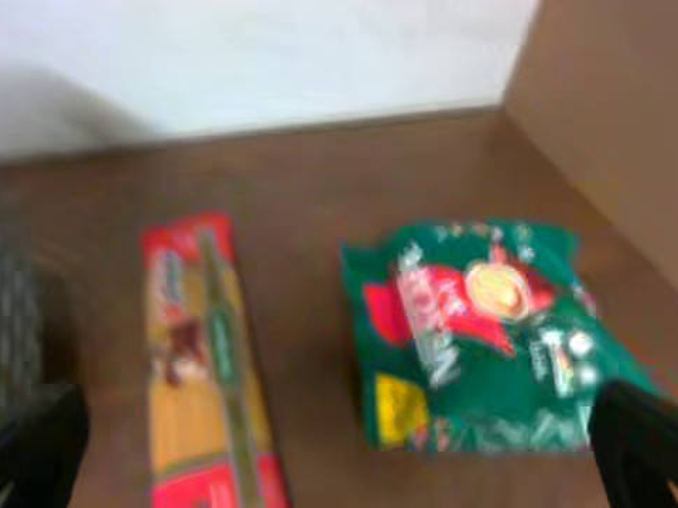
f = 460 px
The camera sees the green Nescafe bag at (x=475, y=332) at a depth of 35cm.
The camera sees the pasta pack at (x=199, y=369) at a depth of 36cm.
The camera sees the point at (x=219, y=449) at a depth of 32cm.
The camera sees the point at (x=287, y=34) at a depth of 55cm.
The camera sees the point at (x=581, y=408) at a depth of 9cm.
